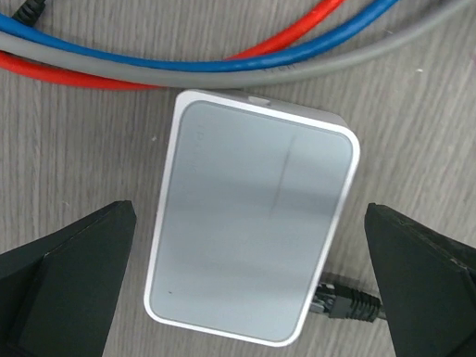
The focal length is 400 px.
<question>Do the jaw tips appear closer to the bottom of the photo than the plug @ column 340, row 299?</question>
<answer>No.</answer>
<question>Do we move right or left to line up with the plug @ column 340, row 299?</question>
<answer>Hmm, right.</answer>
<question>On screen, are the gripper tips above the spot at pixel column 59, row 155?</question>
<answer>No.</answer>
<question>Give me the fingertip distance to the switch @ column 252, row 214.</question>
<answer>It measures 0.6 centimetres.</answer>
